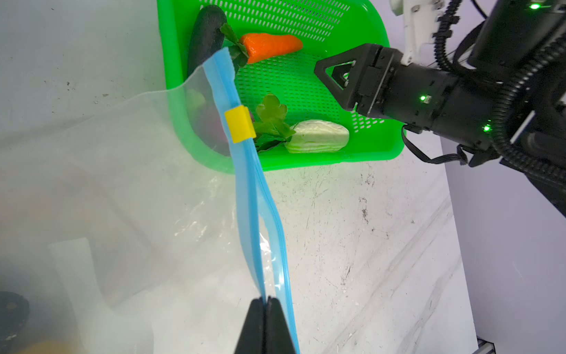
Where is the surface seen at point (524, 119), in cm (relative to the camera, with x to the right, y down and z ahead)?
(19.8, -4.4, 20.7)

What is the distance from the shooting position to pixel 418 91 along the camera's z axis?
245mm

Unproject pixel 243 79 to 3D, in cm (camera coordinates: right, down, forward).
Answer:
(-6.3, -14.2, 36.2)

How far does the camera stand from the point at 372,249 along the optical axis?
459 millimetres

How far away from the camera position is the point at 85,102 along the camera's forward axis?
0.247 metres

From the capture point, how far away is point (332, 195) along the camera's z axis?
426mm

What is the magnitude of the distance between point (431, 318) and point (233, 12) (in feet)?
2.193

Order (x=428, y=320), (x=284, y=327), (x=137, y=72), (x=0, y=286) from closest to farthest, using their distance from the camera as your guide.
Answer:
(x=284, y=327)
(x=0, y=286)
(x=137, y=72)
(x=428, y=320)

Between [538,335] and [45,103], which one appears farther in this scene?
[538,335]

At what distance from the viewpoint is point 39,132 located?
0.221 meters

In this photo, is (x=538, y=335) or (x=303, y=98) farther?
(x=538, y=335)

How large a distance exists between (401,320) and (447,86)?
0.422 m

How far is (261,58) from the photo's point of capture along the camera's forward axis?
0.361 metres

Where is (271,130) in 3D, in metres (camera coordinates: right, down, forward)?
(-0.015, -0.054, 0.292)

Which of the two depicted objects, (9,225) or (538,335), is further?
(538,335)

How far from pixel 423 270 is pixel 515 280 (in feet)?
0.858

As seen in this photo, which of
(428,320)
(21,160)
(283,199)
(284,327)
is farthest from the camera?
(428,320)

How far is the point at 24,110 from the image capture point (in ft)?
0.715

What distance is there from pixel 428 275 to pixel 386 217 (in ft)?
0.566

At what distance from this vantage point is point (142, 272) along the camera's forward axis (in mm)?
249

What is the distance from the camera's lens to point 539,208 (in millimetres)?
562

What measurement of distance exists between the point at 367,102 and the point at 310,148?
0.389 ft

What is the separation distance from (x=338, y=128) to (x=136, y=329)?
37.3cm
